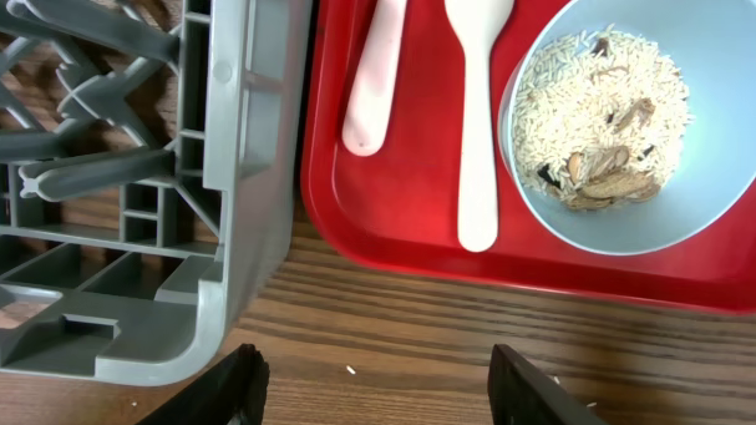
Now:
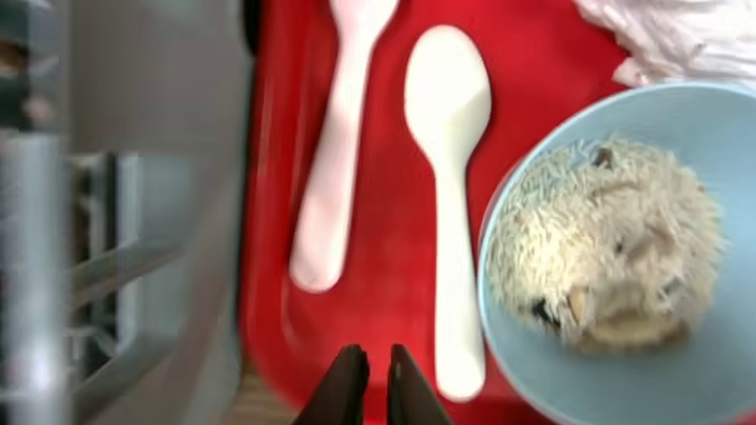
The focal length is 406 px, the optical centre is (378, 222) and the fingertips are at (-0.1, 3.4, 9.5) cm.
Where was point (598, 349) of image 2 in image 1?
[588, 204]
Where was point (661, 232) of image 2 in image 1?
[644, 107]
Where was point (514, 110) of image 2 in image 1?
[532, 3]
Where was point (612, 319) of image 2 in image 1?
[601, 179]
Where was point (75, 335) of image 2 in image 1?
[159, 187]
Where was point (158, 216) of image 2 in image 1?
[264, 59]
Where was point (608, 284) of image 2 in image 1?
[599, 150]
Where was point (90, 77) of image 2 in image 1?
out of view
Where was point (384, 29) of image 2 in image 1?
out of view
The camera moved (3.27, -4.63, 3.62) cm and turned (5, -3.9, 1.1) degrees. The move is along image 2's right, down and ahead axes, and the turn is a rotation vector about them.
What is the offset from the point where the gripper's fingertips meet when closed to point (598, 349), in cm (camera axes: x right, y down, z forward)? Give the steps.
Same point in image 1: (588, 204)
Lens distortion: small
Corrected for the turn = (588, 204) rotated by (-5, 3.9, -1.1) degrees = (624, 235)
Parallax in y = 235 − 349 = -114 px
Pixels from centre = 235 − 222 = 13 px
Depth = (focal length × move down − pixels from centre × move ahead) / parallax = (406 × (-4.63) − 13 × 3.62) / (-114) = (-1879.78 − 47.06) / (-114) = -1926.84 / (-114) = 16.9 cm
Right of the camera = (x − centre x) × depth / focal length = (598 − 378) × 16.9 / 406 = 9.2 cm
Down from the camera = (y − centre y) × depth / focal length = (349 − 222) × 16.9 / 406 = 5.3 cm
Offset = (right, down, depth) − fingertips = (9.2, 5.3, 16.9) − (-0.1, 3.4, 9.5) = (9.3, 1.9, 7.4) cm
Between the fingers? no
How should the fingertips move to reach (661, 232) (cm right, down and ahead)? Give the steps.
Same point in image 1: (644, 107)
Lens distortion: small
Corrected for the turn = (644, 107) rotated by (-5, 3.9, -1.1) degrees = (677, 134)
Parallax in y = 134 − 232 = -98 px
Pixels from centre = 134 − 222 = -88 px
Depth = (focal length × move down − pixels from centre × move ahead) / parallax = (406 × (-4.63) − (-88) × 3.62) / (-98) = (-1879.78 − (-318.56)) / (-98) = -1561.22 / (-98) = 15.9 cm
Right of the camera = (x − centre x) × depth / focal length = (661 − 378) × 15.9 / 406 = 11.1 cm
Down from the camera = (y − centre y) × depth / focal length = (232 − 222) × 15.9 / 406 = 0.4 cm
Offset = (right, down, depth) − fingertips = (11.1, 0.4, 15.9) − (-0.1, 3.4, 9.5) = (11.2, -3.0, 6.4) cm
Between the fingers? no
